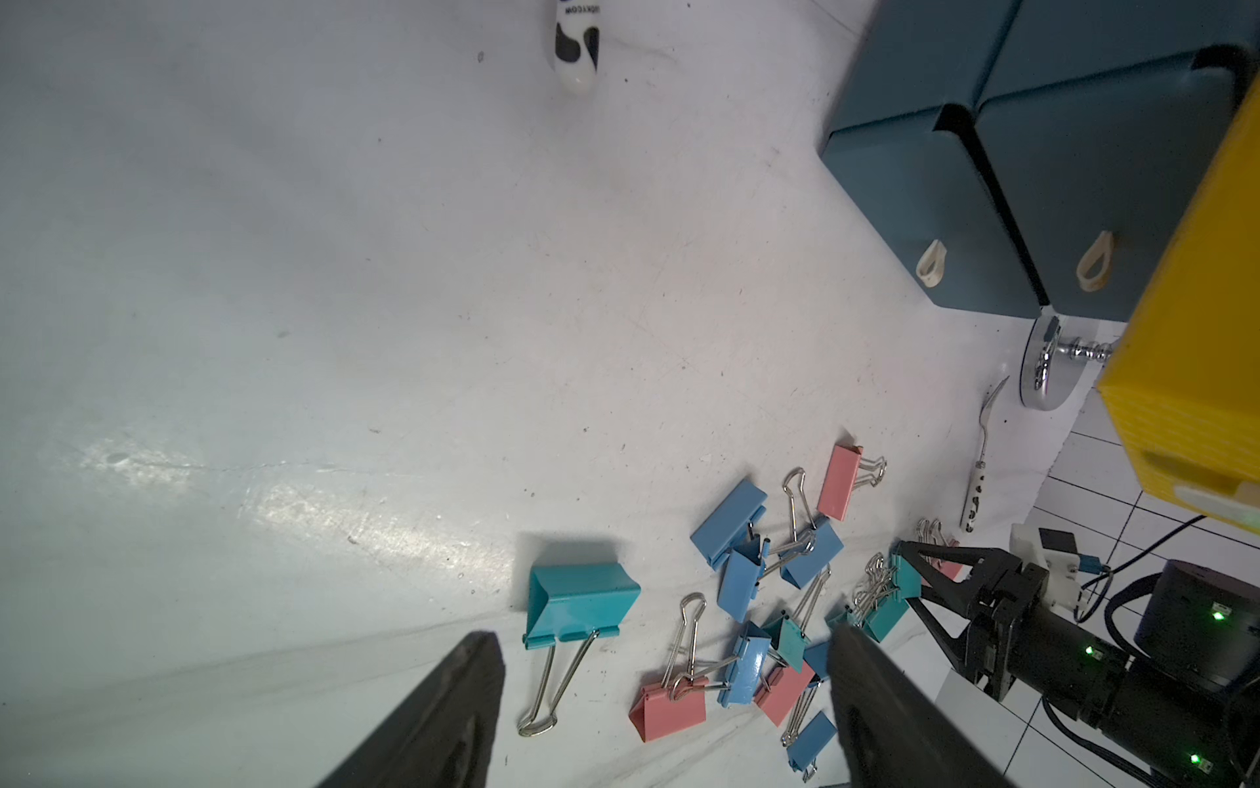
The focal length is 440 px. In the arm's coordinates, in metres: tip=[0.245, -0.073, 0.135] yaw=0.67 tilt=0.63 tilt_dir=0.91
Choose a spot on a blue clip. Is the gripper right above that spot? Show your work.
Blue clip: at (741, 510)
Spot straight below the gripper: (488, 443)
Offset right in the picture ≈ 0.139 m
Offset up in the picture ≈ -0.071 m
Picture right, in the arm's axes = (cos(yaw), sin(yaw)) = (cos(0.67), sin(0.67)) = (0.784, 0.621)
Picture up, in the arm's axes = (-sin(yaw), cos(yaw)) = (-0.621, 0.784)
Move = offset right · picture right + offset up · picture up = 0.139 · (0.784, 0.621) + (-0.071) · (-0.621, 0.784) = (0.153, 0.031) m
New position = tip + move = (0.245, -0.073) + (0.153, 0.031) = (0.398, -0.042) m
Length of the move = √(0.153² + 0.031²) = 0.156 m
Lined up (within 0.02 m)? 0.156 ≥ 0.02, so no
